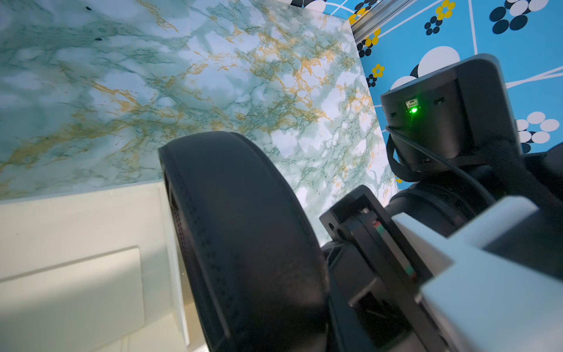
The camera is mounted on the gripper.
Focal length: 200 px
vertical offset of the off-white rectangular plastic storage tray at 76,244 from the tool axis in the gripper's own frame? down 3.4 centimeters
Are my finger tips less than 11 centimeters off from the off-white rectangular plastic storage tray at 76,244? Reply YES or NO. NO
